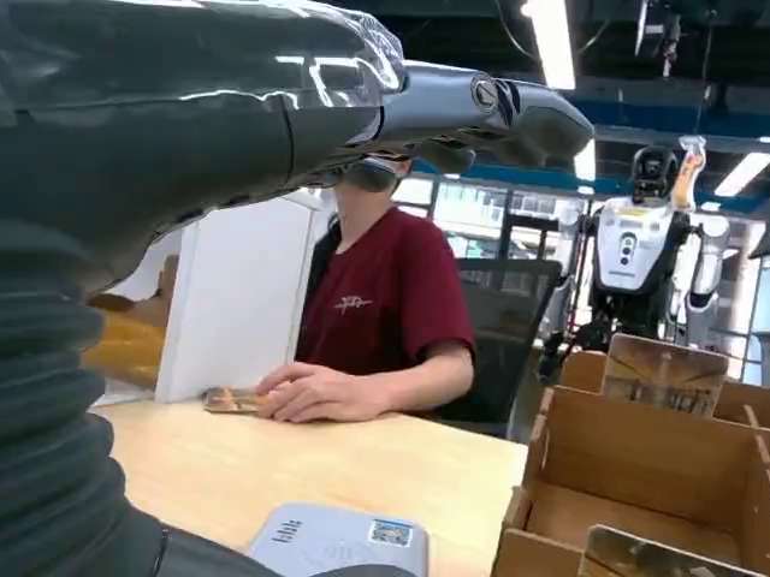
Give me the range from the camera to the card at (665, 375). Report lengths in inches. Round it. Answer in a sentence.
The range from the camera to the card at (665, 375) is 10 in.
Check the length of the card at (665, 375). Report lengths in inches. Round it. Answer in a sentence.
Along its longest axis, the card at (665, 375) measures 2 in.
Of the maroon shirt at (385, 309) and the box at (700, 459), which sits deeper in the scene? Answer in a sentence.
Of the maroon shirt at (385, 309) and the box at (700, 459), the one farther from the camera is the maroon shirt.
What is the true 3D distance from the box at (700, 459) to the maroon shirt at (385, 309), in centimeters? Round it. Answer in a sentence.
From the box at (700, 459) to the maroon shirt at (385, 309) it is 64 cm.
